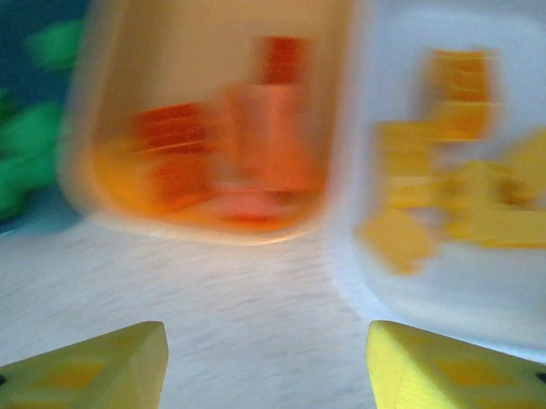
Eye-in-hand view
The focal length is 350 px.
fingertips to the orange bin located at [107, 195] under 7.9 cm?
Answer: no
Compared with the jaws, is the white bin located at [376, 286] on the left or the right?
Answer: right
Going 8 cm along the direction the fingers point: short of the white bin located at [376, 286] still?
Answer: yes
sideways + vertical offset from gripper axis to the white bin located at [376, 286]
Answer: right: 7.6 cm, down: 8.0 cm
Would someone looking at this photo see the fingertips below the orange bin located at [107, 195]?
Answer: yes
